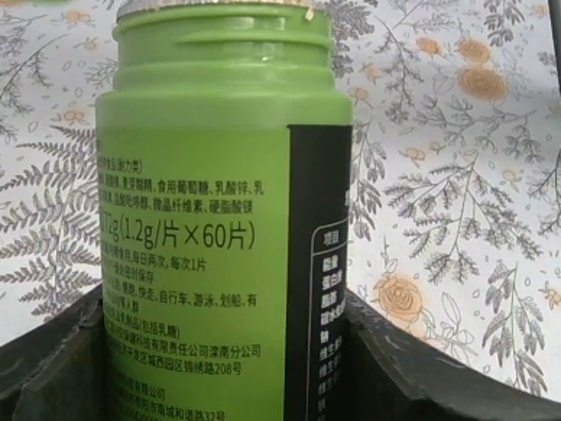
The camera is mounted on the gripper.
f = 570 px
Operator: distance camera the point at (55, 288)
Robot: 31.6 cm
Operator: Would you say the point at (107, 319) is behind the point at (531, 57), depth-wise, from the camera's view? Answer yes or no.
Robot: No
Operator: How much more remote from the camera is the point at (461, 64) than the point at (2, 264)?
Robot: 16.5 cm
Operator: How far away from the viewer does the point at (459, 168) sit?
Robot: 41.4 cm
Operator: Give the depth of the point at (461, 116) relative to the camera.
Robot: 44.7 cm
